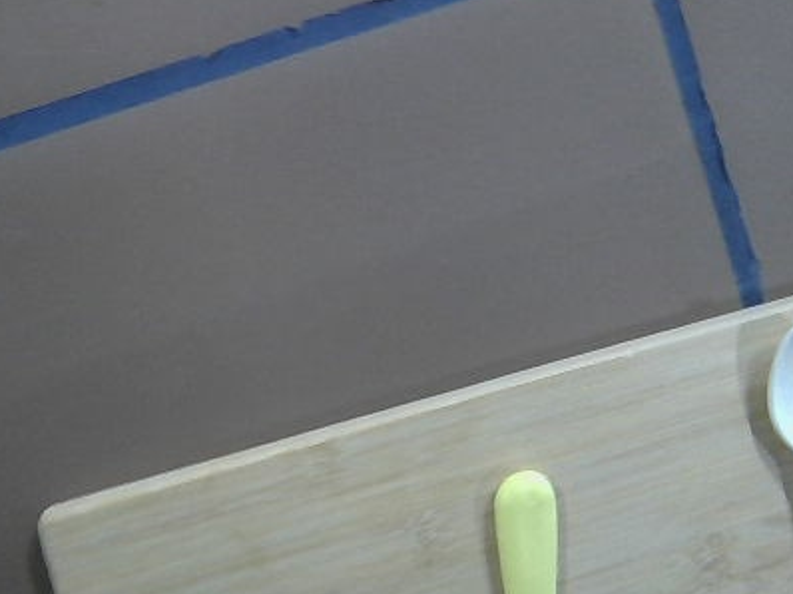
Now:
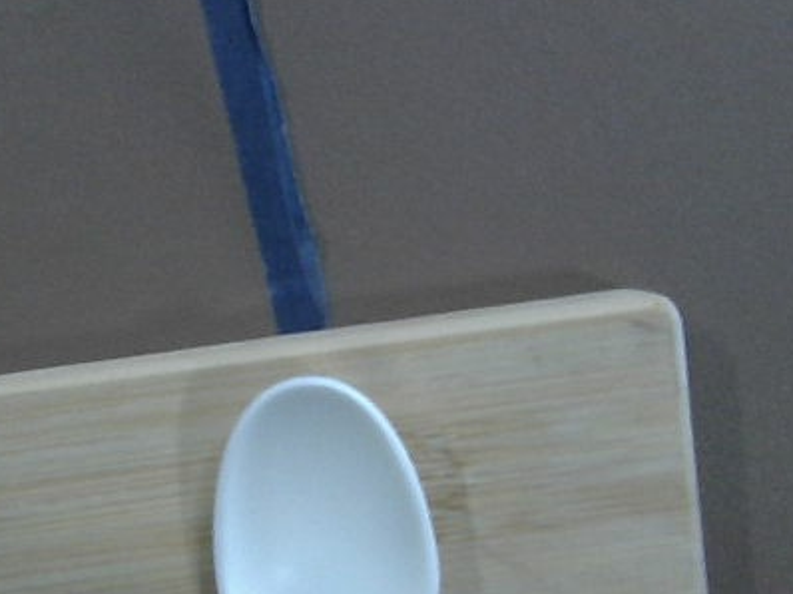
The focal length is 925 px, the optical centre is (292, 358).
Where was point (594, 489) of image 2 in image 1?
out of view
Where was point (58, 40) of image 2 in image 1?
[641, 184]
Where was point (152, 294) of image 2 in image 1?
[689, 295]
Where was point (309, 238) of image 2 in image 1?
[753, 262]
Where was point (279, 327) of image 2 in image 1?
[746, 304]
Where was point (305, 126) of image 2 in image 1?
[748, 212]
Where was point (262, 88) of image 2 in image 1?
[728, 197]
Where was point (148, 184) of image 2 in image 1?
[683, 245]
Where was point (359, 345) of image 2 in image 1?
out of view
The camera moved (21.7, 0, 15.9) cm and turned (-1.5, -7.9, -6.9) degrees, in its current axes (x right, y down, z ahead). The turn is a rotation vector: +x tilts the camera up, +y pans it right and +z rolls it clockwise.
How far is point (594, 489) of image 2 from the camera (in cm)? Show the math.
Match in image 1: out of view, so can't triangulate
Depth ≈ 14.3 cm
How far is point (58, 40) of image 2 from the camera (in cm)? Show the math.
Match in image 1: (641, 184)
Lens distortion: small
Corrected for the turn = (641, 184) rotated by (1.5, 7.9, 6.9) degrees = (820, 201)
Parallax in x = 820 − 58 = 762 px
Pixels from centre = 820 − 292 = 528 px
Depth = (focal length × move right − pixels from centre × move ahead) / parallax = (925 × 21.7 − 528 × 15.9) / 762 = (20072.5 − 8395.2) / 762 = 11677.3 / 762 = 15.3 cm
